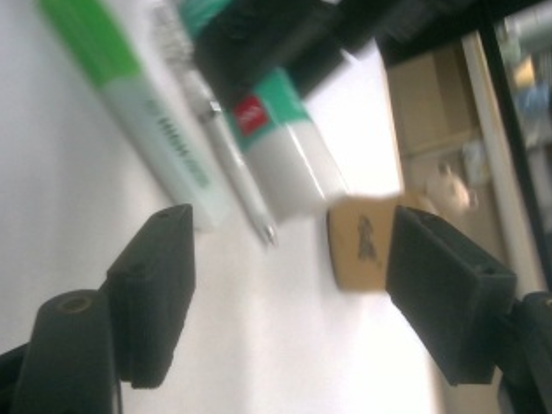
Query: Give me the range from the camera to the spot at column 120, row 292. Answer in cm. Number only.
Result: 6.6
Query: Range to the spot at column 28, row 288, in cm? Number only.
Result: 12.1
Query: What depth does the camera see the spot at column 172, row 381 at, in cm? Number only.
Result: 15.9
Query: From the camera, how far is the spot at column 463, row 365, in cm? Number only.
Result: 7.4
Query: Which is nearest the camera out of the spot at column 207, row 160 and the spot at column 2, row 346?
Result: spot at column 2, row 346
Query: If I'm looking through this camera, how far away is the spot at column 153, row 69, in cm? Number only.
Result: 18.7
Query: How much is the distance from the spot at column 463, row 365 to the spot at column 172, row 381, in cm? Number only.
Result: 12.4
